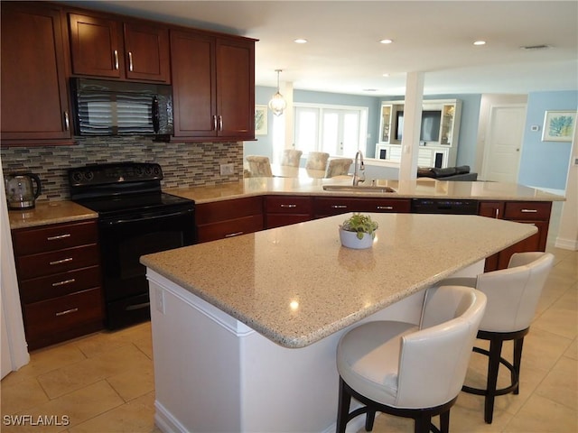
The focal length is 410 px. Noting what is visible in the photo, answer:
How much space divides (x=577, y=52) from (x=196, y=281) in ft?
16.6

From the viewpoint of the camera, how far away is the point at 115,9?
304 cm

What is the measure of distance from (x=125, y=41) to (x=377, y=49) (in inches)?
105

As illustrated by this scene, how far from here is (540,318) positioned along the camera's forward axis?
3.13 meters

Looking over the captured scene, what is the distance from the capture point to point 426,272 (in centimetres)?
160

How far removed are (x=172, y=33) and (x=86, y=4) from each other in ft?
2.01

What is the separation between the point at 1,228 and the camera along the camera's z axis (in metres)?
2.18

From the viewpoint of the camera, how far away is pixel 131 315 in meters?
2.89

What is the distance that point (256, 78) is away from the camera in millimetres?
7461

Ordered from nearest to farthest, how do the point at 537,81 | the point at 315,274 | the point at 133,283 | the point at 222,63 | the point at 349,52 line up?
the point at 315,274, the point at 133,283, the point at 222,63, the point at 349,52, the point at 537,81

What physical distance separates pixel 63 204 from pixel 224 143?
1616 millimetres

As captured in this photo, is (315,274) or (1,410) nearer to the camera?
(315,274)

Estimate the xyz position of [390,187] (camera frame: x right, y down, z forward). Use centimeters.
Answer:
(97, -28, 392)

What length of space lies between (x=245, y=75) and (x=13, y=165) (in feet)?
6.59

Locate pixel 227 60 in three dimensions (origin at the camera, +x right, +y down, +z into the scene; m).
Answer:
(-0.55, -1.38, 3.62)

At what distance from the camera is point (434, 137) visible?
35.4 ft

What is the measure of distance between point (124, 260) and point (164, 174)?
1.11 meters

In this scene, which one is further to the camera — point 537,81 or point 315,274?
point 537,81

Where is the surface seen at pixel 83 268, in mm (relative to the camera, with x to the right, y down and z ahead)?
(-1342, 339, 2680)

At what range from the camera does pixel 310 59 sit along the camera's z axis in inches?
207

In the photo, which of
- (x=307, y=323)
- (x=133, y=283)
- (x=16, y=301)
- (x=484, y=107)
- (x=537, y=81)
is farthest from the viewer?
(x=484, y=107)

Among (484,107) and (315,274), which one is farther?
(484,107)

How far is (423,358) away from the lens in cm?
121
